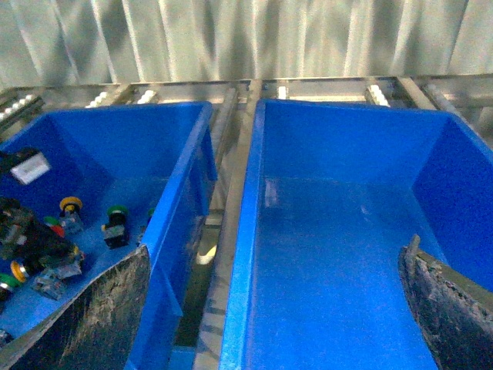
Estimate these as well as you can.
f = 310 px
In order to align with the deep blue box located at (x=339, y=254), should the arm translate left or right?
right

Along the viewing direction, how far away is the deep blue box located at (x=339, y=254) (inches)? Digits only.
20.1

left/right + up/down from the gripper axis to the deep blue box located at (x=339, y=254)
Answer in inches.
5.7 to the right and 11.1 down

